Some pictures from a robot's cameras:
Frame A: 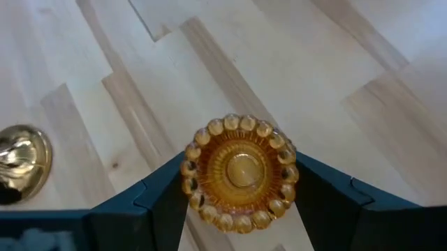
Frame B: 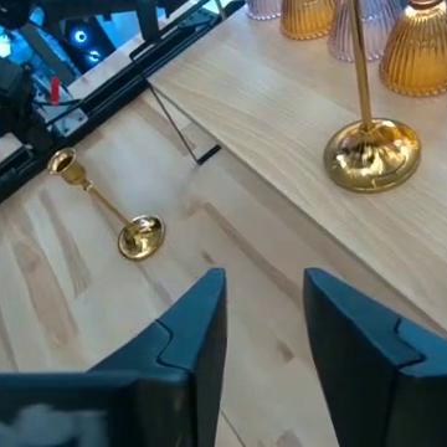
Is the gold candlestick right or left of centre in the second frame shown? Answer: left
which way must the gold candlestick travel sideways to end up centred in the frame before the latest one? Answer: right
